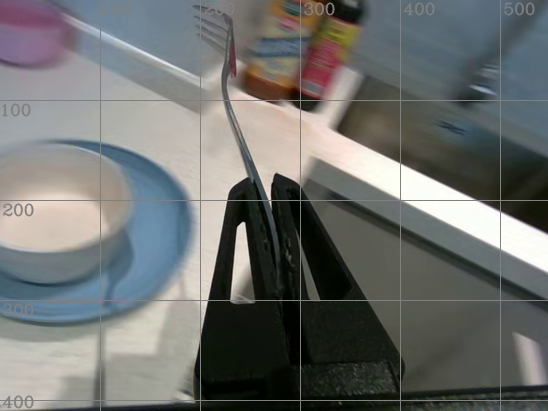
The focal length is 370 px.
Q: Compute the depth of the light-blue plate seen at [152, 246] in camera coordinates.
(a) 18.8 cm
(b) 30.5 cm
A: b
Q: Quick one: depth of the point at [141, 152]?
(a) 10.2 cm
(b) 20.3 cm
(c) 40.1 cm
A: c
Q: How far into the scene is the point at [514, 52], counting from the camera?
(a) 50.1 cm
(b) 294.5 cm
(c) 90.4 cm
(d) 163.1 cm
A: c
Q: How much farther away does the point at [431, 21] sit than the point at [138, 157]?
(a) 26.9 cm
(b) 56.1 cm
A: b
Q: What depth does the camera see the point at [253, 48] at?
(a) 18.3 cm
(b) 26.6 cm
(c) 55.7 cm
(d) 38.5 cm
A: c
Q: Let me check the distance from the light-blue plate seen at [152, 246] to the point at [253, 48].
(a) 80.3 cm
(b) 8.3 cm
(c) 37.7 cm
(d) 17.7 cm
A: c
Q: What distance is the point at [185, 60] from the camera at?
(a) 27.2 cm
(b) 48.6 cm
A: b
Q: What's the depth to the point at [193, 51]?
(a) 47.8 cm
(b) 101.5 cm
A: a
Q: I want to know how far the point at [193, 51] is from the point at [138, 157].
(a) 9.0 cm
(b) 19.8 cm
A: b
